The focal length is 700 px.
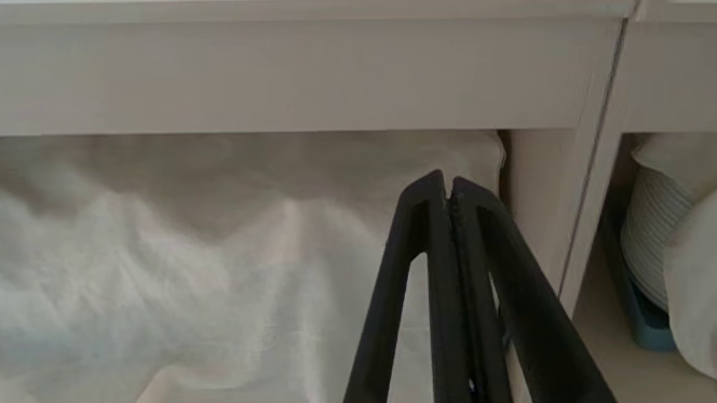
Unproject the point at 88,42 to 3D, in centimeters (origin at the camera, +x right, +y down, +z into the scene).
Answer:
(-17.1, -10.1, 45.7)

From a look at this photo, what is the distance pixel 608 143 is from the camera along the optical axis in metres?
0.512

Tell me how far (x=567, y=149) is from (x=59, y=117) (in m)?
0.367

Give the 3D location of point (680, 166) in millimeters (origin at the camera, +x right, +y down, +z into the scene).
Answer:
(335, -36, 718)

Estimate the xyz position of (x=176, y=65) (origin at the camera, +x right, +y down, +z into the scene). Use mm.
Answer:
(-118, -89, 467)

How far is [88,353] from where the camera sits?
0.797 metres

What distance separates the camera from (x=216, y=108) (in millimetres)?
492

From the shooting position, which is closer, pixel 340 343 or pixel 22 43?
pixel 22 43

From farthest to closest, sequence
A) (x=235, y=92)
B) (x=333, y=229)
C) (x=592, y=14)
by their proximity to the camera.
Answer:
(x=333, y=229) > (x=235, y=92) > (x=592, y=14)

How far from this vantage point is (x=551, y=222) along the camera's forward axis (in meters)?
0.586

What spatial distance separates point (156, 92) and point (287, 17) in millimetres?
109

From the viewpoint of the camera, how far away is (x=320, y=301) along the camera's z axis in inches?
28.72

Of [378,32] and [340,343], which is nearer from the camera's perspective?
[378,32]

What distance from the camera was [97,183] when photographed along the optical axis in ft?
2.438

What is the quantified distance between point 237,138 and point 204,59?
332 mm

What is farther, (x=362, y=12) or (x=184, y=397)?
(x=184, y=397)

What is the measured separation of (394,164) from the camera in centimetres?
75.3

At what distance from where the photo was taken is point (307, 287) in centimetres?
72.5

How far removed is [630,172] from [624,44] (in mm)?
453

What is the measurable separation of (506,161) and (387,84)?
0.345 meters

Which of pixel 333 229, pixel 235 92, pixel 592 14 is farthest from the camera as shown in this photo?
pixel 333 229

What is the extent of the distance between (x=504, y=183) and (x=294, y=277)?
0.856 ft

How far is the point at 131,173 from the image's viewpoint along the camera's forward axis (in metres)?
0.746
